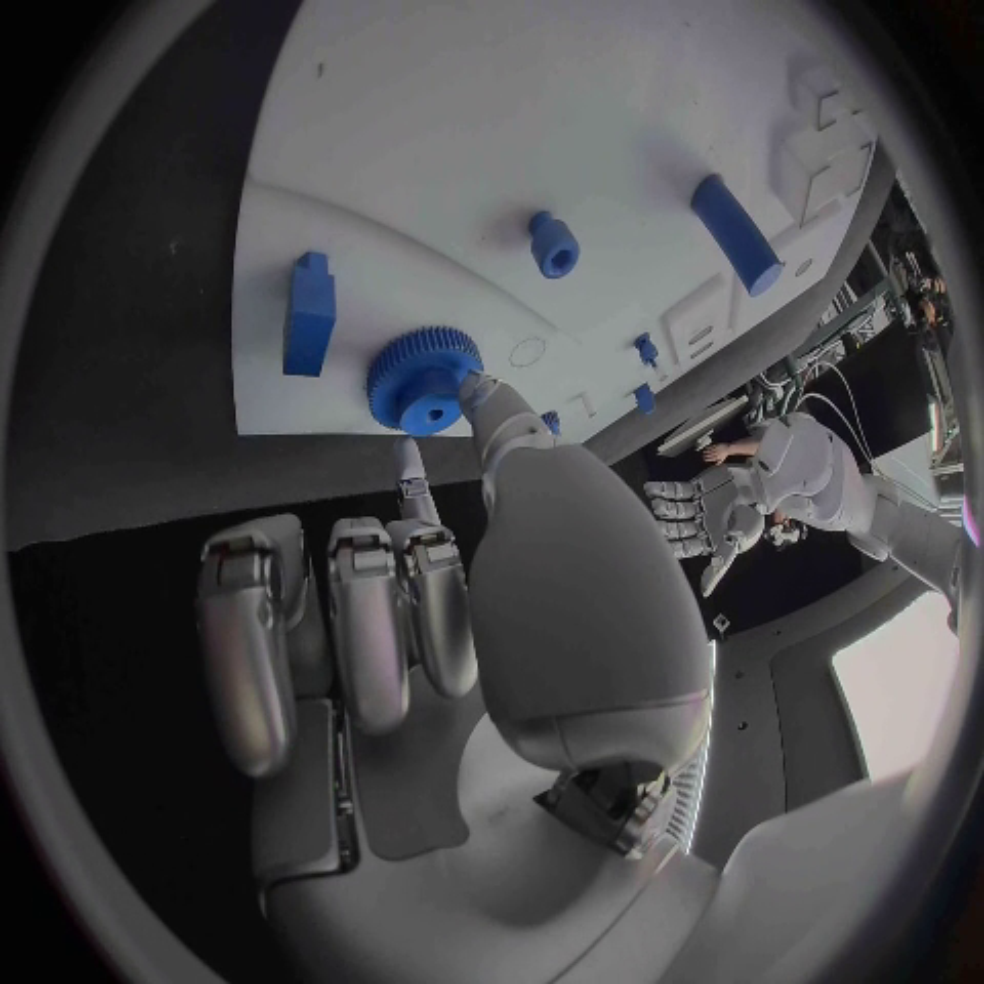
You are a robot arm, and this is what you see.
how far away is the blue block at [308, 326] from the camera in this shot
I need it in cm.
approx. 6.0 cm
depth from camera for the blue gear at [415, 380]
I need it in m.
approx. 0.121 m
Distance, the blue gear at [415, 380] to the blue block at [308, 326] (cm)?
approx. 6.3 cm
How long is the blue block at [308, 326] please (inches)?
approx. 1.2 in
